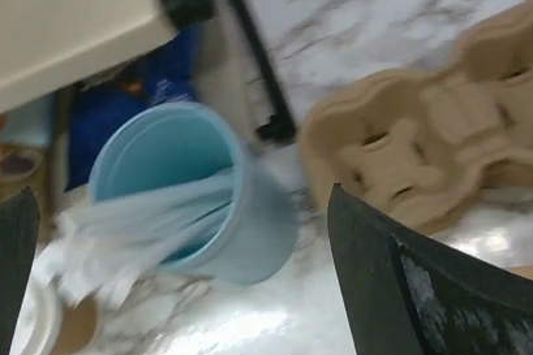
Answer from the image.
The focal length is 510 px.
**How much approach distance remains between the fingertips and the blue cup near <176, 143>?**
Approx. 15.7cm

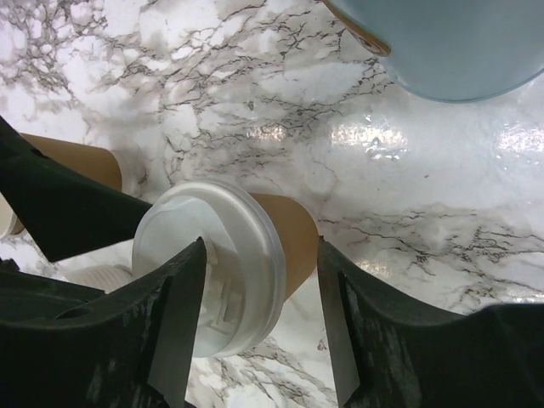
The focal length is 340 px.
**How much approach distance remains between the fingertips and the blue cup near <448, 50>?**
Approx. 3.1cm

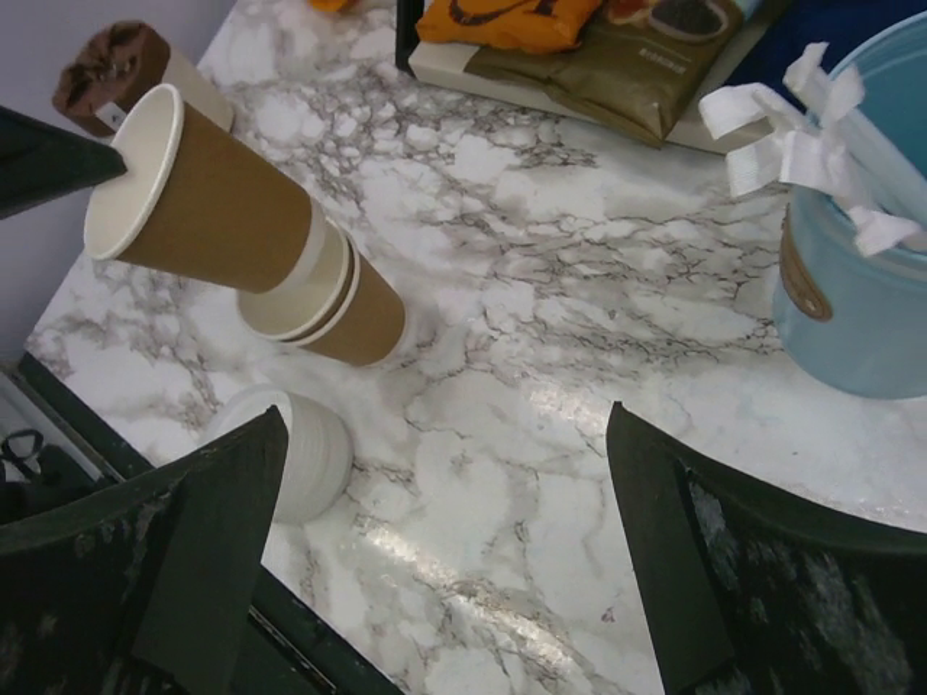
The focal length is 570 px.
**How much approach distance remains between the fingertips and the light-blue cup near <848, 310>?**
Approx. 7.9cm

